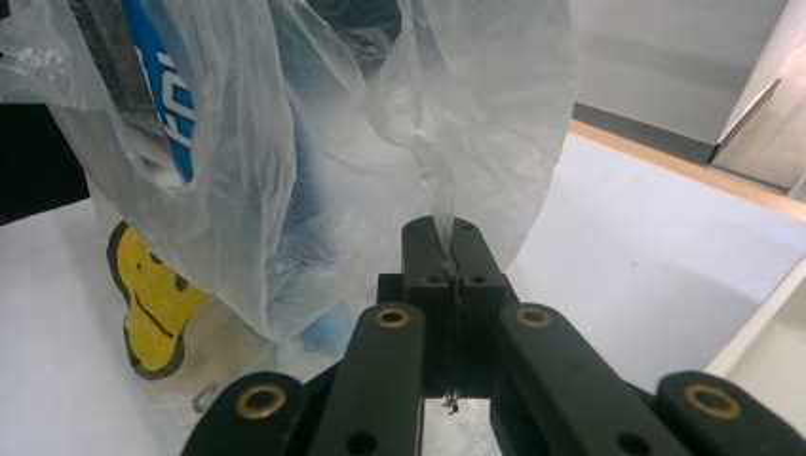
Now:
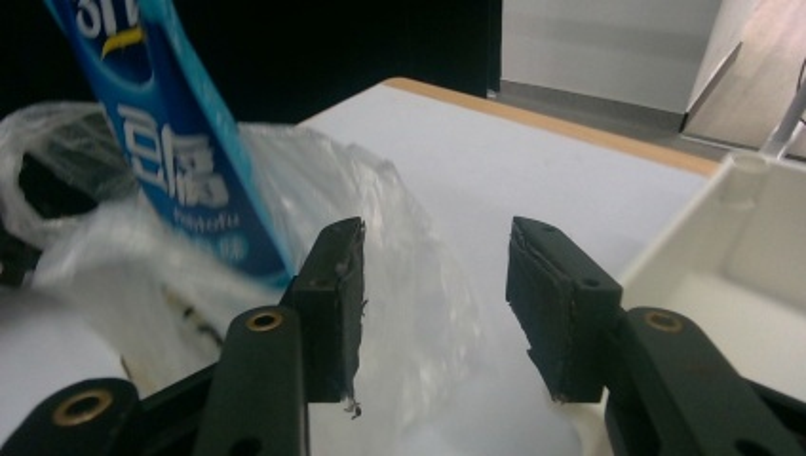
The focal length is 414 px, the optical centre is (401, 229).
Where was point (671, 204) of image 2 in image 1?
[748, 240]
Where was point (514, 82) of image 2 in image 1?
hidden
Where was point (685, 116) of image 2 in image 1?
[715, 147]
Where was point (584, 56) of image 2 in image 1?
[618, 74]
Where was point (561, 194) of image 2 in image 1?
[622, 215]
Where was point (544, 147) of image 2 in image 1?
[602, 161]
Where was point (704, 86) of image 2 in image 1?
[738, 119]
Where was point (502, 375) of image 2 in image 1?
hidden
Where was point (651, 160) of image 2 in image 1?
[720, 189]
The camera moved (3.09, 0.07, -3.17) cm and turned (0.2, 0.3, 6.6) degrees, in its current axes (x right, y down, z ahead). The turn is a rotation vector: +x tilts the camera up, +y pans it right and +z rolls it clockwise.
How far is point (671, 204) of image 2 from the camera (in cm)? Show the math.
In image 1: (748, 240)
Lens distortion: small
With the camera's turn undone = (748, 240) rotated by (-0.2, -0.3, -6.6) degrees = (743, 202)
Parallax in x = 743 - 671 = 72 px
Pixels from centre = 743 - 401 = 342 px
Depth = (focal length · move right - pixels from centre · move ahead) / parallax = (414 · 3.09 - 342 · (-3.17)) / 72 = (1279.26 - (-1084.14)) / 72 = 2363.4 / 72 = 32.8 cm
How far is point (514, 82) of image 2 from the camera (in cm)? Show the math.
In image 1: hidden, so can't triangulate
Depth ≈ 187.7 cm
